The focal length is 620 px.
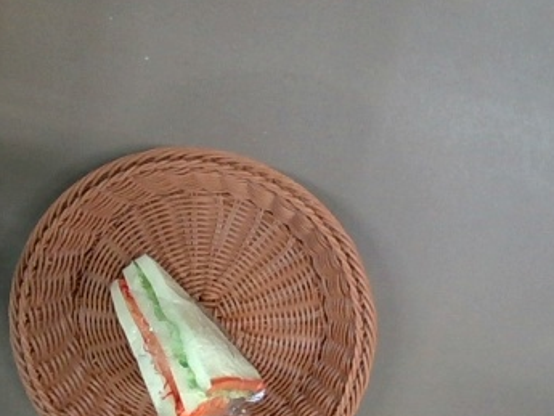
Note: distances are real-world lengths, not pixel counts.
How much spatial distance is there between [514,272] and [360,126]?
0.183m

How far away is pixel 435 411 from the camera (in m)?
0.548

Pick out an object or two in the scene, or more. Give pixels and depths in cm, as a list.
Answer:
- wrapped sandwich [180,365]: 45.3 cm
- basket [299,236]: 51.7 cm

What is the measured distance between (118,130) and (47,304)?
158 millimetres

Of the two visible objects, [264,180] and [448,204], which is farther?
[448,204]

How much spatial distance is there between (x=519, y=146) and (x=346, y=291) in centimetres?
18.9

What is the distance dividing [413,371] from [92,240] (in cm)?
30.1

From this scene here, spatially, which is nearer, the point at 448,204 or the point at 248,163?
the point at 248,163

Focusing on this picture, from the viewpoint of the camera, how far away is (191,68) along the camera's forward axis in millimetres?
525

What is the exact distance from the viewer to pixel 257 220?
1.714 feet

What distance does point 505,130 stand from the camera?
1.713 ft

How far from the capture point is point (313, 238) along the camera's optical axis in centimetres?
50.9

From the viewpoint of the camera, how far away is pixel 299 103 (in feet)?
1.723

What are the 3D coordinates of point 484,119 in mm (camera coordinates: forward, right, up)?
(522, 172, 73)

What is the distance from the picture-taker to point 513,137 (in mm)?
523

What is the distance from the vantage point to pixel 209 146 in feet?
1.741

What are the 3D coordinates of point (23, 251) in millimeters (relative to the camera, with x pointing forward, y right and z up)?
(495, -203, -35)
